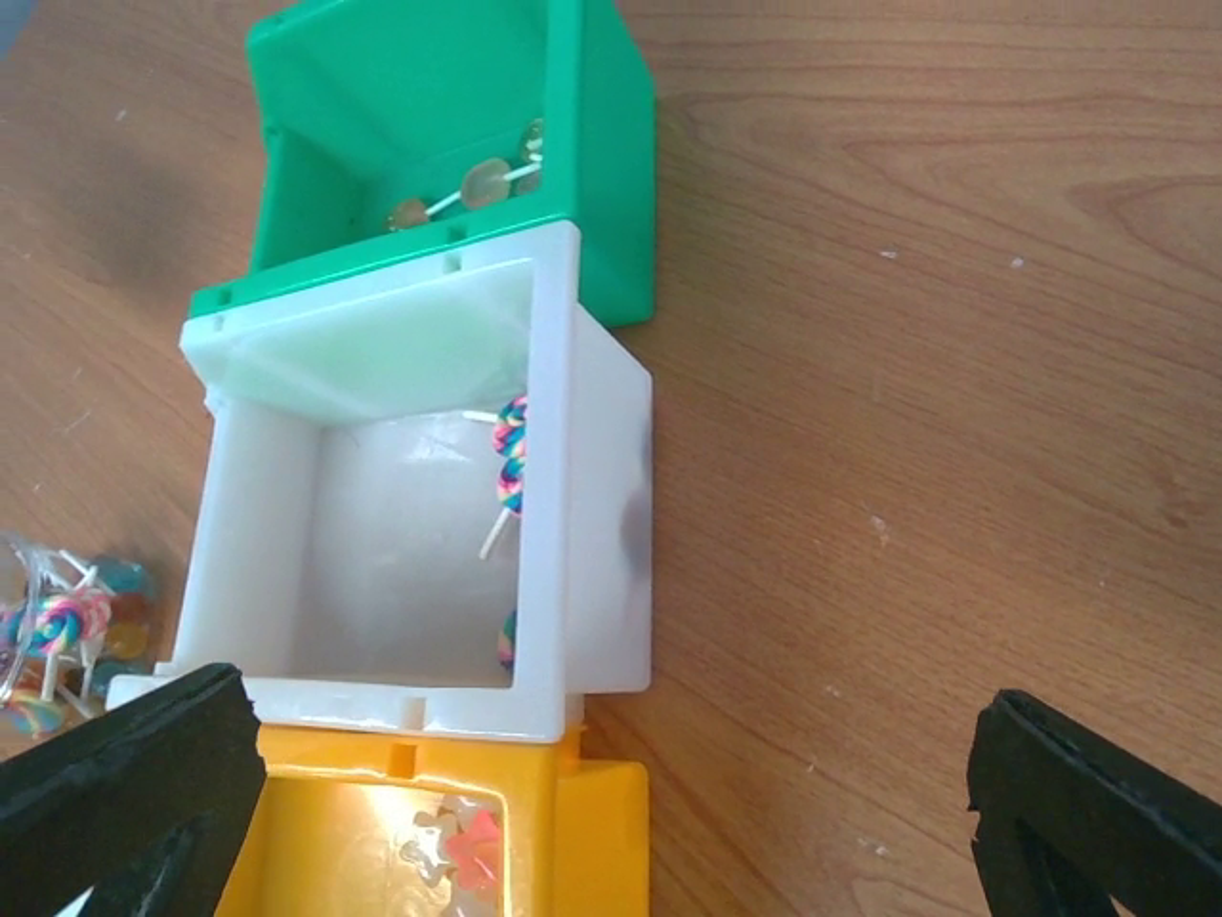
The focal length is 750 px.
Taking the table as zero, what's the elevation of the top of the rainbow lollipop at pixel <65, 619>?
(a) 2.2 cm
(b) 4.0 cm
b
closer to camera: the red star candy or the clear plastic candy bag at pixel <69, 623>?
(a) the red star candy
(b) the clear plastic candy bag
a
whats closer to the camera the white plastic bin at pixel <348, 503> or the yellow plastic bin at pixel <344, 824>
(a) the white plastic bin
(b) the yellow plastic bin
b
